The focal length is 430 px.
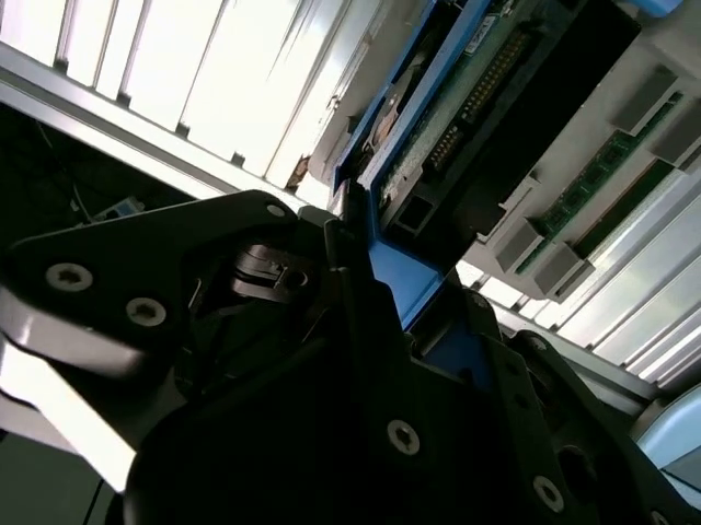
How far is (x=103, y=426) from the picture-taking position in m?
0.062

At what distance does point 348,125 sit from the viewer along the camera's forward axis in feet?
0.870

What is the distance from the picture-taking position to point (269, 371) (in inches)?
2.95

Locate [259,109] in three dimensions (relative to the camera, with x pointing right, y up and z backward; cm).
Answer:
(-5.8, 9.6, -27.7)

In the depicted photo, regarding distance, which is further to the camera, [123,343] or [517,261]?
[517,261]

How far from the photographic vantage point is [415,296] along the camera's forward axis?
0.417ft

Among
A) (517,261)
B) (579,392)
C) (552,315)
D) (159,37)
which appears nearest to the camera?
(579,392)

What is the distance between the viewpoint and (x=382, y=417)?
0.067m

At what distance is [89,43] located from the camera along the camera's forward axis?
259 mm

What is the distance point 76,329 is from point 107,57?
26.5cm

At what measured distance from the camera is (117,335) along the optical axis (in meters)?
0.063

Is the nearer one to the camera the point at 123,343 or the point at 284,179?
the point at 123,343

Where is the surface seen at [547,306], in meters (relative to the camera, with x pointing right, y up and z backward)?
(0.158, -0.037, -0.344)

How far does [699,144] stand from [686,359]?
21.1cm

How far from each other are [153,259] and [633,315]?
0.380m

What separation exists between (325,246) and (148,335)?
5.9 cm

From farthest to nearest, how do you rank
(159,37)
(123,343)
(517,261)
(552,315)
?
(552,315) > (517,261) > (159,37) > (123,343)

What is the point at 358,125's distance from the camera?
0.247m

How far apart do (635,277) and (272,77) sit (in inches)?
11.92

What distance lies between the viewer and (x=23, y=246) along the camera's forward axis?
68mm

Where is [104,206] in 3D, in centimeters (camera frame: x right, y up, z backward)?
(-68.3, 15.2, -120.2)

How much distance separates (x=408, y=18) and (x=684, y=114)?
0.571 feet

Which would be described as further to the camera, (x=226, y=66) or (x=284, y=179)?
(x=284, y=179)
